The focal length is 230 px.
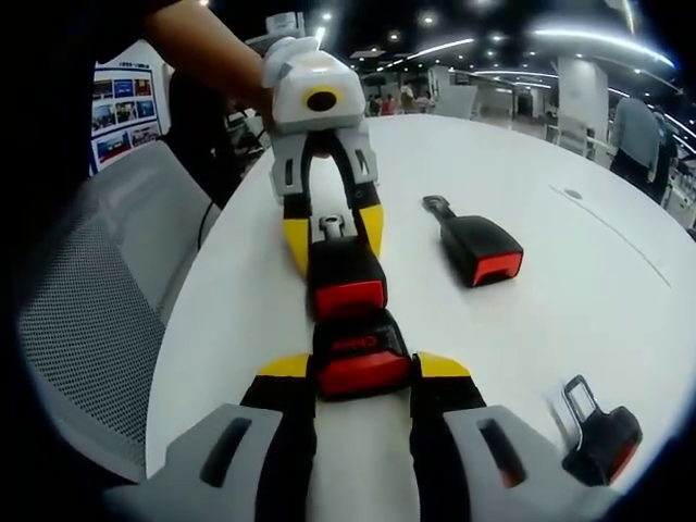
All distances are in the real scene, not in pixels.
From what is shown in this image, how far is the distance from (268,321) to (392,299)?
9.8 centimetres

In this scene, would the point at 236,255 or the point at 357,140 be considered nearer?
the point at 357,140

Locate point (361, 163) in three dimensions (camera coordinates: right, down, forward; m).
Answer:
(0.007, -0.085, 0.196)

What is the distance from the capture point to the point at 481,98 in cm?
390.6

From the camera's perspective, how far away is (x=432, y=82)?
14.255 feet

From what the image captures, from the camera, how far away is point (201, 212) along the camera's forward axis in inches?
13.98

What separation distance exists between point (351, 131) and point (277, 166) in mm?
76

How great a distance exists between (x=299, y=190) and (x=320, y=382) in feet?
0.484

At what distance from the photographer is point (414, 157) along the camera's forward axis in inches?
18.05

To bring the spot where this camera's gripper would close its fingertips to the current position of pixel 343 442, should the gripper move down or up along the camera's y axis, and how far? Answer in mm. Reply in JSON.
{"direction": "down", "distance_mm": 36}

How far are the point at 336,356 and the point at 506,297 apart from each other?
13.5 centimetres

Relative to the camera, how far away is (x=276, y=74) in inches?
5.16

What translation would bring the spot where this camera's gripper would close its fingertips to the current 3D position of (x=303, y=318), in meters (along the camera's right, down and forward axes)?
(-0.041, -0.016, 0.041)

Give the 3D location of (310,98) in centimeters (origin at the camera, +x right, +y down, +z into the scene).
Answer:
(-3.1, -11.5, 13.5)

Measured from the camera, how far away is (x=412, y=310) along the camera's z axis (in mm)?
158

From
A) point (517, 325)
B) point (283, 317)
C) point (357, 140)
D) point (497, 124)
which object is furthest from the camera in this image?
point (497, 124)

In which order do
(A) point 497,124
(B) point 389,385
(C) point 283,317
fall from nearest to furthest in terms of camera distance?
(B) point 389,385
(C) point 283,317
(A) point 497,124

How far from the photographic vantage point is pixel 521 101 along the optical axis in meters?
3.187

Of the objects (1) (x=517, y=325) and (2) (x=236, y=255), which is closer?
(1) (x=517, y=325)

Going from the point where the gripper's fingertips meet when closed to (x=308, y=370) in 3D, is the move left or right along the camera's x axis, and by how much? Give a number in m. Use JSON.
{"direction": "left", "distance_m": 0.024}

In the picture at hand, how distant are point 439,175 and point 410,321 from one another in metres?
0.297

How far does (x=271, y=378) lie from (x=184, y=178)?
41.0 centimetres

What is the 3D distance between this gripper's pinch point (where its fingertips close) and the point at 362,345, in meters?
0.024

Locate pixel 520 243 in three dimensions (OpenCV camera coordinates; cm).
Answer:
(17.4, -1.5, 19.4)

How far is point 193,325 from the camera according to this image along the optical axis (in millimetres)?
169

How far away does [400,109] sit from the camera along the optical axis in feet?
14.778

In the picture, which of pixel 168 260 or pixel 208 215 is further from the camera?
pixel 208 215
